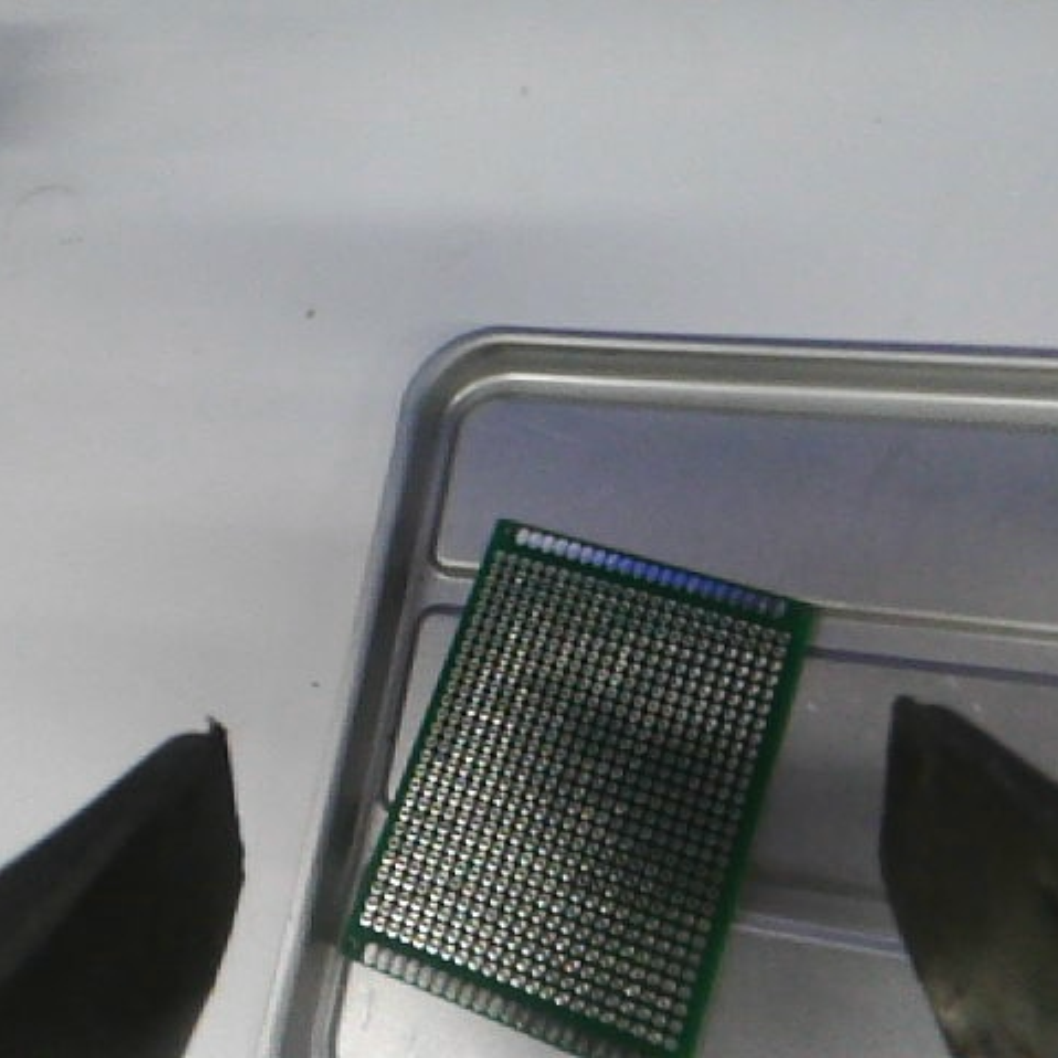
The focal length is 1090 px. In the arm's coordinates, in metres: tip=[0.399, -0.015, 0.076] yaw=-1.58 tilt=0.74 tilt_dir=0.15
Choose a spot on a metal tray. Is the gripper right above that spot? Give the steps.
Metal tray: at (1014, 529)
Spot straight below the gripper: (627, 845)
Gap right in the picture ≈ 0.070 m
Gap up in the picture ≈ 0.051 m
Picture right, in the arm's axes = (cos(yaw), sin(yaw)) = (cos(-1.58), sin(-1.58)) = (-0.009, -1.000)
Picture up, in the arm's axes = (-sin(yaw), cos(yaw)) = (1.000, -0.009)
Move = gap right × picture right + gap up × picture up = 0.070 × (-0.009, -1.000) + 0.051 × (1.000, -0.009) = (0.050, -0.070) m
Goal = tip + move = (0.399, -0.015) + (0.050, -0.070) = (0.449, -0.085) m
Distance to move = √(0.050² + (-0.070)²) = 0.086 m
Lined up (within 0.02 m)? 0.086 ≥ 0.02, so no
